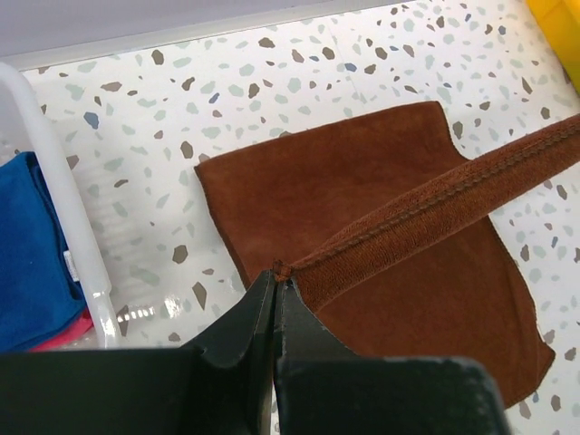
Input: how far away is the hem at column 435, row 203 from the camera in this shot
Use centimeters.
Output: approx. 17.2 centimeters
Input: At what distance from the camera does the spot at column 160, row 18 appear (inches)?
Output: approx. 16.4 inches
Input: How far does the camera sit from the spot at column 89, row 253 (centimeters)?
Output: approx. 24.2 centimeters
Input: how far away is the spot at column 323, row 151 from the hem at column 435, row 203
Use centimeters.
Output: approx. 23.6 centimeters
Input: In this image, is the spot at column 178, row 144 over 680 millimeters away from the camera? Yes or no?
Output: no
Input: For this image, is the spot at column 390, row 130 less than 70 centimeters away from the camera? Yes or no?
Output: yes
